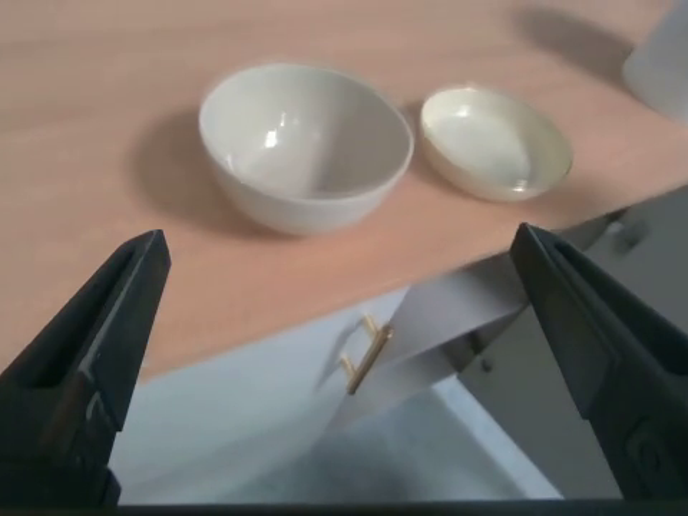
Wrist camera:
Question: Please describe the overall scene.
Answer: A wooden-looking surface holds a deep white bowl and a shallower cream dish, with part of another pale object at the upper right. Below the edge of the surface are pale cabinet fronts, one of which has a gold-coloured handle. Two dark gripper fingers frame the view from the left and right.

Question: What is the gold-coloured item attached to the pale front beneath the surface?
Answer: A cabinet or drawer handle.

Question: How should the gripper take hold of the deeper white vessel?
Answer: It should pinch one side of the rim gently, with one finger inside and one outside, and lift it while keeping it level.

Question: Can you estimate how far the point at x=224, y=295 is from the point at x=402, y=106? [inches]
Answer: 11.1 inches.

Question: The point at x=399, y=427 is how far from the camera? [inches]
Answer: 41.9 inches.

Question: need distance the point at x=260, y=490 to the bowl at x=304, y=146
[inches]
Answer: 31.2 inches.

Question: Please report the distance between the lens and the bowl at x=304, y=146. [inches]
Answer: 14.9 inches.

